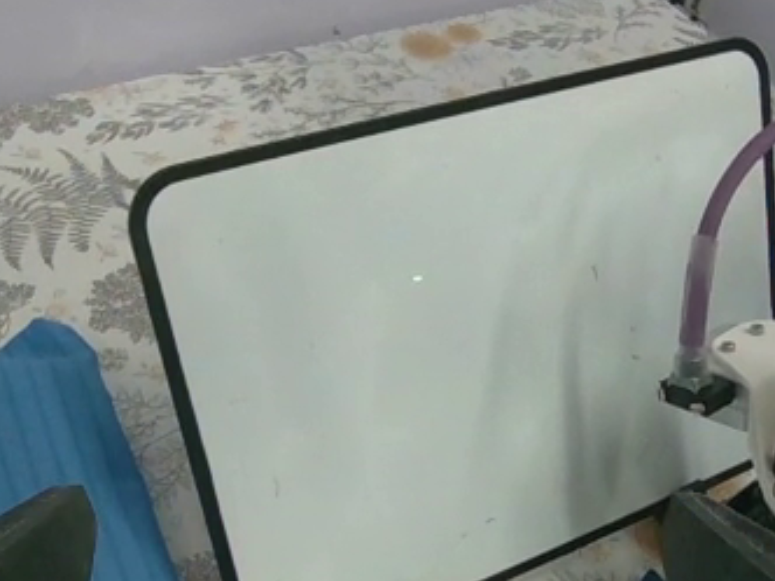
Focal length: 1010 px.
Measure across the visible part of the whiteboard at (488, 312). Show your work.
Physical size ≈ 20.5 cm
Edge pixels: (437, 108), (549, 557)
Apparent size = √((549 - 437)² + (557 - 108)²) = 463 px
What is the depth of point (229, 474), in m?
0.381
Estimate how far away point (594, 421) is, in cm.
45.6
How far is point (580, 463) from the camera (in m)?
0.457
